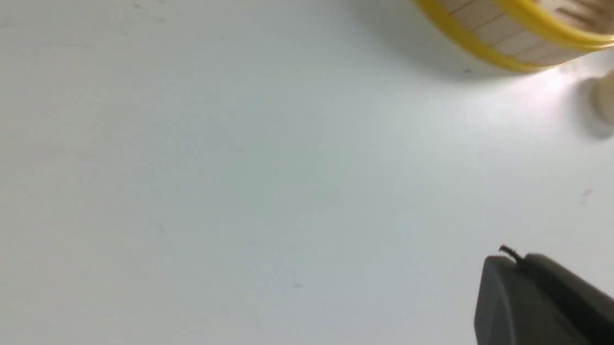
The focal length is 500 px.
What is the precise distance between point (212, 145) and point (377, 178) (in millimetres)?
107

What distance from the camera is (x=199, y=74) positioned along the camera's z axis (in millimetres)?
281

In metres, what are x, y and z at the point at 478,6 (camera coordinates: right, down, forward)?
(0.110, -0.107, 0.318)

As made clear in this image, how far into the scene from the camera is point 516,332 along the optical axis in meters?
0.086

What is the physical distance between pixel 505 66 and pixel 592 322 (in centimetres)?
31.5

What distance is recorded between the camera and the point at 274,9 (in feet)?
1.007

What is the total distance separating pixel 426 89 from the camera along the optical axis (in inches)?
13.59

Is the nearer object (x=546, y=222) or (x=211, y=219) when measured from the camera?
(x=211, y=219)

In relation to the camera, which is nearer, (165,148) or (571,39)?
(165,148)

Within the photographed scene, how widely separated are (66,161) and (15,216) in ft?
0.109

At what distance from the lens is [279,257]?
0.284 meters

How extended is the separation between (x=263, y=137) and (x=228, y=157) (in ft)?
0.081

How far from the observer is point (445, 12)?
34.0 cm

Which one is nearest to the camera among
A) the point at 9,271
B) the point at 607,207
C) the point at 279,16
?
the point at 9,271

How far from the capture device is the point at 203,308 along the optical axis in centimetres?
26.4

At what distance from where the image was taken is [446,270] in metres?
0.328

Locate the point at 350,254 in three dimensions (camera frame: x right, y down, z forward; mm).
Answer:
(26, 50, 302)

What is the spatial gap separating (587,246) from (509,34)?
0.182 m

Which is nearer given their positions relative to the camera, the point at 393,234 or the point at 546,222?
the point at 393,234

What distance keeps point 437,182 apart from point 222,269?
15.5cm

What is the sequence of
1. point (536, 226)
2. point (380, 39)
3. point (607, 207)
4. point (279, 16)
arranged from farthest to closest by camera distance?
point (607, 207), point (536, 226), point (380, 39), point (279, 16)

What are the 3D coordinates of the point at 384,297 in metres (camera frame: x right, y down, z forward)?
(0.048, 0.077, 0.307)

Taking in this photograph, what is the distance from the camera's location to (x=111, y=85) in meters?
0.262
